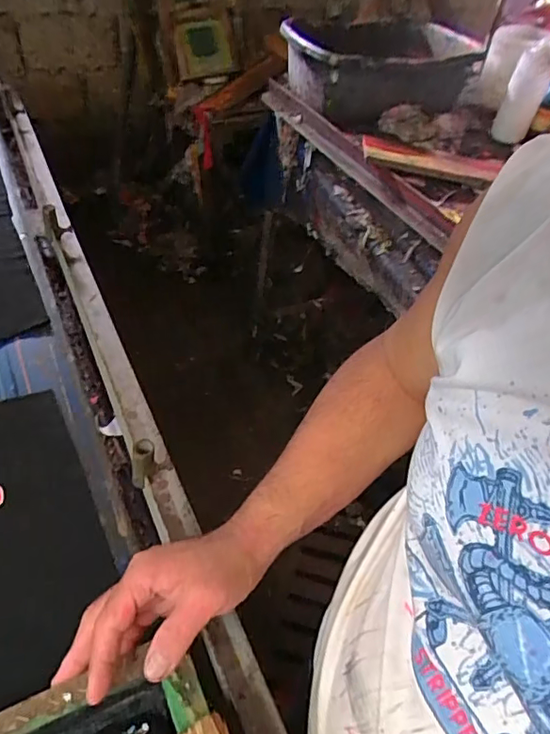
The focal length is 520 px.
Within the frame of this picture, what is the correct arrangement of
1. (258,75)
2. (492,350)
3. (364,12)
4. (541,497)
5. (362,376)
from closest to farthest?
(541,497) → (492,350) → (362,376) → (364,12) → (258,75)

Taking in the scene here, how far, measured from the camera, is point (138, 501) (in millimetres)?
624

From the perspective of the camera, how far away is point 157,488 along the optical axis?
578 mm

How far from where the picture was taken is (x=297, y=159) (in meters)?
1.31

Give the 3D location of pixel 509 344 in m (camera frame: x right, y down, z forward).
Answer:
(0.124, -0.012, 0.277)

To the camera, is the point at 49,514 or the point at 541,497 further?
the point at 49,514

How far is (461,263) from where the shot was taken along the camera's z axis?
31.5 centimetres

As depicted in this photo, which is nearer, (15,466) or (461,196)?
(15,466)

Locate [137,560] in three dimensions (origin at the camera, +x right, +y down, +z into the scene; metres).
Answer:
(-0.106, 0.149, 0.405)

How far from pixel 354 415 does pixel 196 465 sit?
145.6 centimetres

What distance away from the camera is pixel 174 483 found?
58.0cm

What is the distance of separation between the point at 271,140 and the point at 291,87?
0.467ft

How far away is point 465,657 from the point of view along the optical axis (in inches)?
11.82

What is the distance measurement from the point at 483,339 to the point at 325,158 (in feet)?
3.35

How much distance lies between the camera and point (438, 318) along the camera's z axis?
33.1cm

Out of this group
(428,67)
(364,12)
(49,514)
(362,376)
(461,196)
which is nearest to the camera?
(362,376)

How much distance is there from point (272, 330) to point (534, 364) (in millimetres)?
1694

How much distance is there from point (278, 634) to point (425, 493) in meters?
1.15

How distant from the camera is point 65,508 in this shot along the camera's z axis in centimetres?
54.4

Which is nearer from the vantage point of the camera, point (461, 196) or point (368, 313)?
point (461, 196)

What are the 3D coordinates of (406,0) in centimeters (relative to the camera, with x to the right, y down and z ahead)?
(48.9, -136.2, 194.4)

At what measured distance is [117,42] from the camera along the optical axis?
2.24m

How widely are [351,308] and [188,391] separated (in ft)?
2.31
